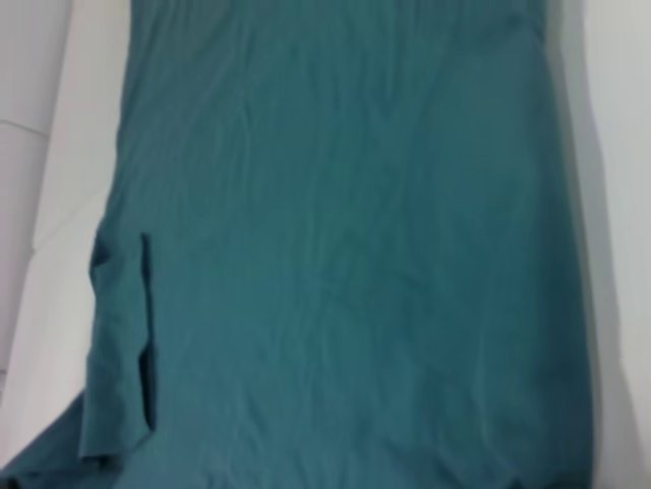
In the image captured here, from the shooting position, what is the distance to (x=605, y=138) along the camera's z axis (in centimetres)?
29.4

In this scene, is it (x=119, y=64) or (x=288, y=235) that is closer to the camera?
(x=288, y=235)

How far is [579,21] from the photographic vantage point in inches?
12.41

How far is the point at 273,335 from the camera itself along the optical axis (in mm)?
385

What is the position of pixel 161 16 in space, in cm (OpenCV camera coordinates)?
(-18.8, -25.4, 68.7)

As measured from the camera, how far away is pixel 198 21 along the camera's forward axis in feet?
1.942

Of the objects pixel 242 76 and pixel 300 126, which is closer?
pixel 300 126

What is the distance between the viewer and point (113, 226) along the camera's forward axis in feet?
2.079

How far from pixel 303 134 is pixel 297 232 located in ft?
0.216

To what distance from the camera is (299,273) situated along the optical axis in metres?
0.377

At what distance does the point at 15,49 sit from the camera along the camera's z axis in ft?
3.388

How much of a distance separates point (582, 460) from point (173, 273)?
0.341 meters

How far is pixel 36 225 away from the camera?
3.091 ft

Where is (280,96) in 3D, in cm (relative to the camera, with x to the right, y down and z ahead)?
(-3.6, -10.6, 43.3)

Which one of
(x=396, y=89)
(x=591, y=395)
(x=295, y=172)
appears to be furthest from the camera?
(x=295, y=172)

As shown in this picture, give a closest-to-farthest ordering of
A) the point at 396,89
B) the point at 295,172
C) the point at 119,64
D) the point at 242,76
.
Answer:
the point at 396,89
the point at 295,172
the point at 242,76
the point at 119,64

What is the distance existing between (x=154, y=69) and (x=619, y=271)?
21.08 inches

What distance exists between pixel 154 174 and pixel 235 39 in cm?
15.5

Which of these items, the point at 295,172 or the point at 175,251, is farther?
the point at 175,251

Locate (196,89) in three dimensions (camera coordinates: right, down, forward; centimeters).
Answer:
(-12.0, -14.1, 55.5)

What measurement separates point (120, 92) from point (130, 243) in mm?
264

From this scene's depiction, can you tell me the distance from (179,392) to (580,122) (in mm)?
324

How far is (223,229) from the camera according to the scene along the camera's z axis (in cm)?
45.4
